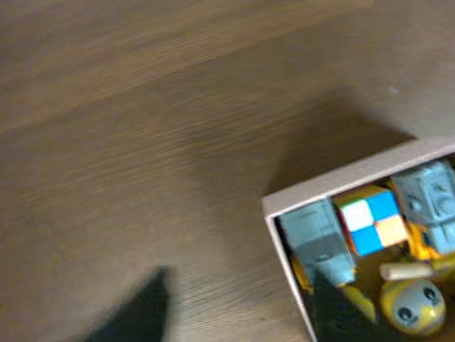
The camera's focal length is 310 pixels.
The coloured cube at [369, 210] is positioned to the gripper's right.
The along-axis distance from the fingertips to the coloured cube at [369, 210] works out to 17.4 centimetres.
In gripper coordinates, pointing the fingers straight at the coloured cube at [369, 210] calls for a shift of 11.9 centimetres to the right and 8.8 centimetres down.
